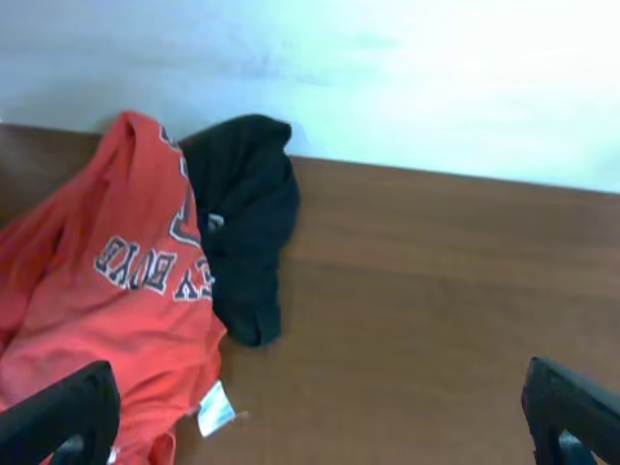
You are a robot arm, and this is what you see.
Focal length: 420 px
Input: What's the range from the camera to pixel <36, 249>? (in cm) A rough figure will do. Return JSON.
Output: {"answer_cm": 42}
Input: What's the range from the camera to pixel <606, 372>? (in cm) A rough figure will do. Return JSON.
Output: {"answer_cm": 39}
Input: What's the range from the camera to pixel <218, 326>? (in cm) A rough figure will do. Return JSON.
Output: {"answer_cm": 39}
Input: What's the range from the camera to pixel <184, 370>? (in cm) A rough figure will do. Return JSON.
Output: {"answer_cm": 36}
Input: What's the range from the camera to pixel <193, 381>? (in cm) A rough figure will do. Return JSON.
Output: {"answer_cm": 36}
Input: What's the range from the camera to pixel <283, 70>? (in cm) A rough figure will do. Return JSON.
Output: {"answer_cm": 45}
